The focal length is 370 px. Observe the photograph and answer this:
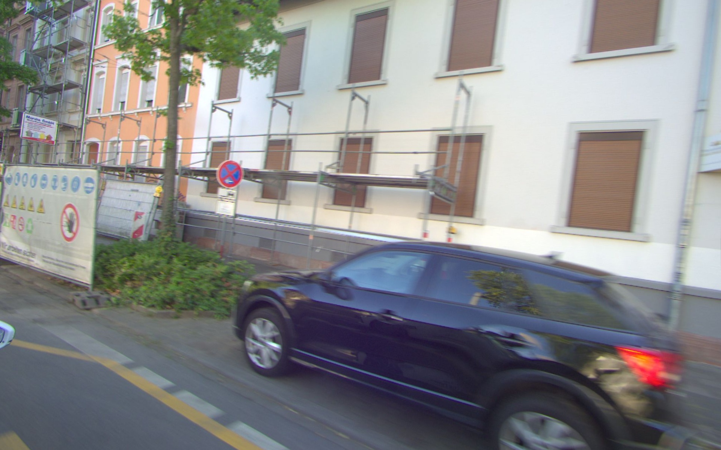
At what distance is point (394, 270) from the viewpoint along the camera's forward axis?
4.69 m

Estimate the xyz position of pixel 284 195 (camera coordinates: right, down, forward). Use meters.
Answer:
(-2.33, -1.13, 11.10)

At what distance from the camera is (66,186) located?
6.06 metres

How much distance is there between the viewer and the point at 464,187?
8209 mm

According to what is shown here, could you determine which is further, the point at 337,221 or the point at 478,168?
the point at 337,221

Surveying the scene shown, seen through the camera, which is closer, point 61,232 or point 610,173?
point 61,232

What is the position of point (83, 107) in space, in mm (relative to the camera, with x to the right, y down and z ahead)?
(-13896, -6123, 18520)

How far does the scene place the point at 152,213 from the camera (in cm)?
1114

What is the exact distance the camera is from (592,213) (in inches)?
272

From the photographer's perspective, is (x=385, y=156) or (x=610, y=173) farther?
(x=385, y=156)

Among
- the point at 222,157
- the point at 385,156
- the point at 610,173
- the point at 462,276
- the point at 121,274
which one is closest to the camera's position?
the point at 462,276

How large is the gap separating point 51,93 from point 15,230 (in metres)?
18.3

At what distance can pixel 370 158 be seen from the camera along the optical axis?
9525 mm

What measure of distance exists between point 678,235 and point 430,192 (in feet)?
14.9

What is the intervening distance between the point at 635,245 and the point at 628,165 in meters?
1.38

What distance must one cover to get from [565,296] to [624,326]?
35 centimetres

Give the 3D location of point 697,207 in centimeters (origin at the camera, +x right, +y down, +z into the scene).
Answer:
(556, -43, 615)

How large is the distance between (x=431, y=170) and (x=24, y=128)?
24437mm

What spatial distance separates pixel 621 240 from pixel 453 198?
3.23m

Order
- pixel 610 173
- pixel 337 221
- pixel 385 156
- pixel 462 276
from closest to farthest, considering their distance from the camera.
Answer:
pixel 462 276, pixel 610 173, pixel 385 156, pixel 337 221

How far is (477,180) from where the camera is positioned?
810 cm

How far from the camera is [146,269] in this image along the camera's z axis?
19.5 ft

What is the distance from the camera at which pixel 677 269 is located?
6187 mm
